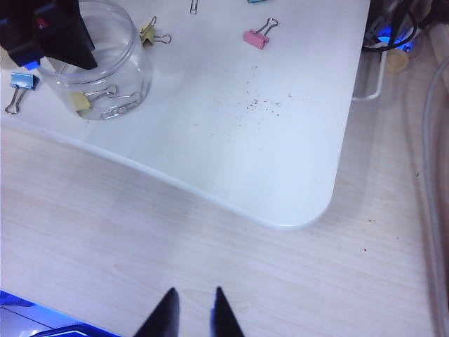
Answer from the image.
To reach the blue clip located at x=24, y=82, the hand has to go left.
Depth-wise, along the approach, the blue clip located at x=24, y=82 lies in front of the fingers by 275 mm.
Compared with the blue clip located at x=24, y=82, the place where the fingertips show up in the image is lower.
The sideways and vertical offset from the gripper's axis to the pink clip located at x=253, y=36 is 31 mm right and 17 mm up.
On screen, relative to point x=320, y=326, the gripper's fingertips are higher.
